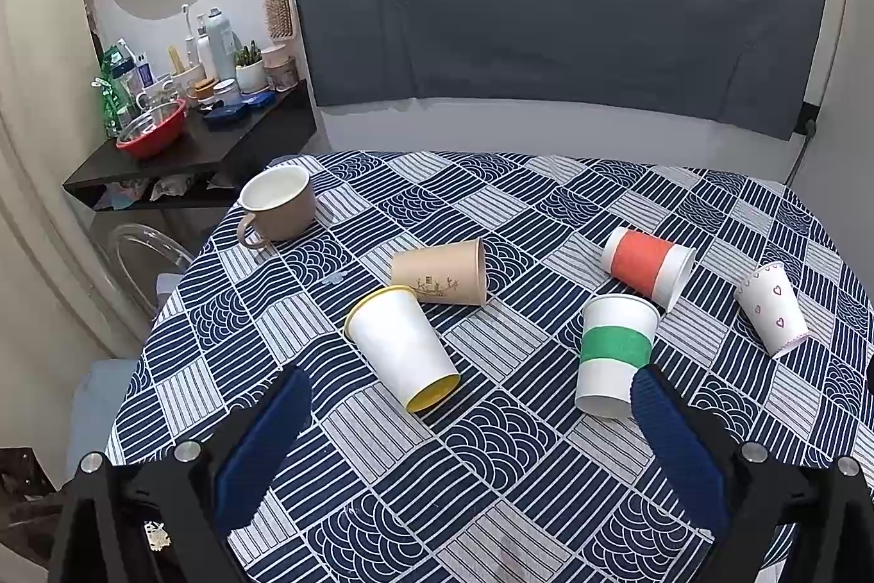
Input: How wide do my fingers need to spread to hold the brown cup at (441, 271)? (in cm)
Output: 5.5 centimeters
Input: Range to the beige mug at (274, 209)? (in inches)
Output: 16.8 inches
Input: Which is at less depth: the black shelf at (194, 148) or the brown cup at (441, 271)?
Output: the brown cup
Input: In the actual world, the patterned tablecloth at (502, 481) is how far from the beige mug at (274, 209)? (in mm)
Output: 380 millimeters
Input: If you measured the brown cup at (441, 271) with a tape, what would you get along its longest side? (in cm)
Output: 9.2 centimeters
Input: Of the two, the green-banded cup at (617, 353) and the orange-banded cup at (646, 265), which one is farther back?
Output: the orange-banded cup
